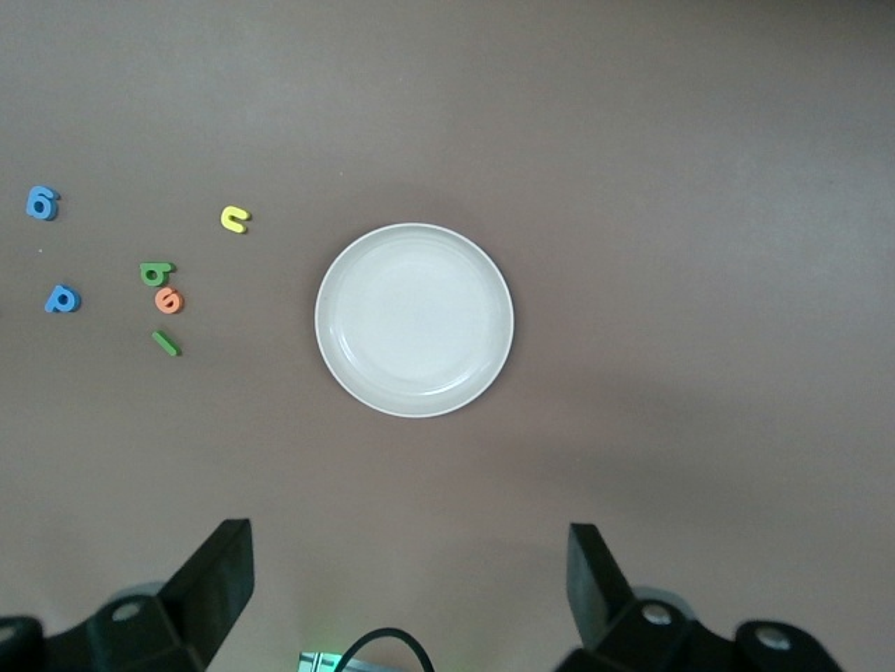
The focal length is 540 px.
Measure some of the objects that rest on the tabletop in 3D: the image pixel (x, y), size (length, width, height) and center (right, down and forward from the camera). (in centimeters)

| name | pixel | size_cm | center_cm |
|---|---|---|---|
| white plate | [413, 319] | [19.5, 19.5, 1.8] | [-3.4, -1.4, 55.8] |

